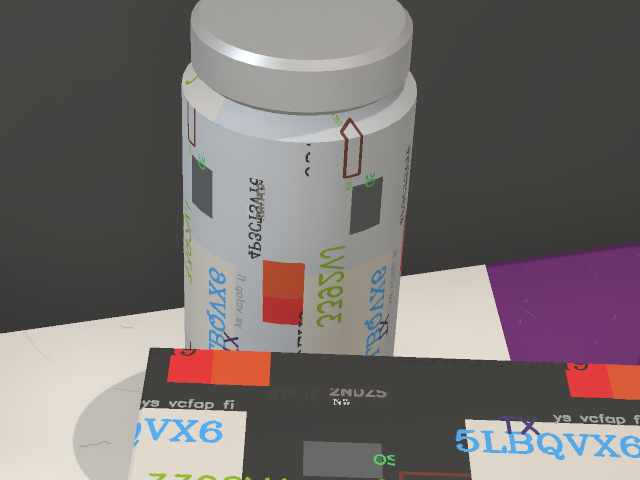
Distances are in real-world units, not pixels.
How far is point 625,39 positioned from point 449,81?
6.2 centimetres

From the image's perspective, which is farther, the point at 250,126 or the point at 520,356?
the point at 520,356

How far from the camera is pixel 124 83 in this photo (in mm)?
429

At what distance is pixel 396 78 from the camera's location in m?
0.357

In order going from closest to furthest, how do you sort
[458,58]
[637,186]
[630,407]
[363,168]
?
[630,407], [363,168], [458,58], [637,186]

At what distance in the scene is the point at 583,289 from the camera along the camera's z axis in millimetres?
503

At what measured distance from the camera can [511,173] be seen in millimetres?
491

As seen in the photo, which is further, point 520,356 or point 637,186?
point 637,186

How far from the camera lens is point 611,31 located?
470mm

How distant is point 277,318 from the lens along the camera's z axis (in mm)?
380

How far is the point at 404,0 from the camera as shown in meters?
0.441

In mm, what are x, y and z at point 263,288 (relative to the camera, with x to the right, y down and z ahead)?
(-15, 13, 375)

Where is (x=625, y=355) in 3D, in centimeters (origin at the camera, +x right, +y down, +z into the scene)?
(10.0, 3.8, 47.3)

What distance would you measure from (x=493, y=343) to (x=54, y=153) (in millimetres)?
154

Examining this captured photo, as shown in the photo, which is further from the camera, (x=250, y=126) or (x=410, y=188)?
(x=410, y=188)

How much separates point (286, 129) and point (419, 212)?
0.146 m

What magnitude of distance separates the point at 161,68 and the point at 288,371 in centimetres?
12.9

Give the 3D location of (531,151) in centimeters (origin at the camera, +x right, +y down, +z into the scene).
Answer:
(7.2, -3.0, 48.8)

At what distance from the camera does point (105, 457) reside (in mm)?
420

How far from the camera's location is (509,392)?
335 mm

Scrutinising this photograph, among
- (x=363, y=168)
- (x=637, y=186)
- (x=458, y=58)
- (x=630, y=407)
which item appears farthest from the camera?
(x=637, y=186)

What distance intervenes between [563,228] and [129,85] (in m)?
0.170

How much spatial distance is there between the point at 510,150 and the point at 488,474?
0.634 feet
